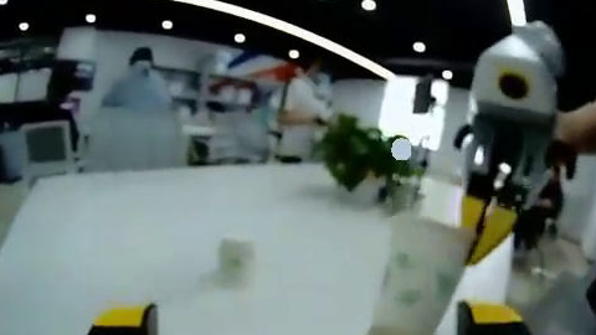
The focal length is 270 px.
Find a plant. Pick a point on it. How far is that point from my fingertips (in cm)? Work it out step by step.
Where the fingertips would meet: pixel (294, 295), depth ≈ 12.4 cm
Plant: pixel (356, 154), depth ≈ 81.3 cm
Forward = object depth - fingertip depth = 81.3 - 12.4 = 68.9 cm
Right of the fingertips ≈ 18.2 cm
Down from the fingertips ≈ -17.3 cm
Total distance = √(forward² + right² + down²) = √(68.9² + 18.2² + (-17.3)²) = 73.3 cm
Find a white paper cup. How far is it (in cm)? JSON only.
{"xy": [428, 251], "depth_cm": 15.4}
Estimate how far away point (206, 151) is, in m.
2.72
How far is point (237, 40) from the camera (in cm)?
479.9
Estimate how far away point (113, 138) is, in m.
0.87
